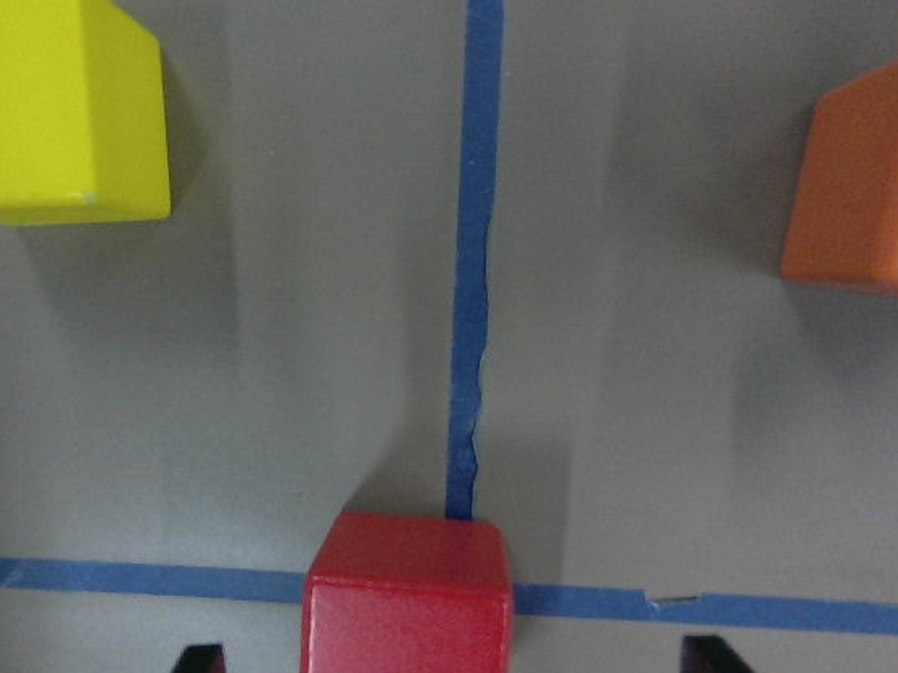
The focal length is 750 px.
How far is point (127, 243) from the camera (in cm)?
21.6
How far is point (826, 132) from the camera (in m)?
0.188
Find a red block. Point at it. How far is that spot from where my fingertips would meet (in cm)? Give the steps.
Where the fingertips would meet: pixel (447, 656), depth: about 16.0 cm
Red block: pixel (409, 604), depth: about 17.6 cm
Ahead = object depth - fingertip depth = 17.6 - 16.0 = 1.6 cm
Right of the fingertips: about -0.8 cm
Down from the fingertips: about -0.6 cm
Total distance = sqrt(ahead^2 + right^2 + down^2) = sqrt(1.6^2 + (-0.8)^2 + (-0.6)^2) = 1.9 cm
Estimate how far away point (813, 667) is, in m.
0.219
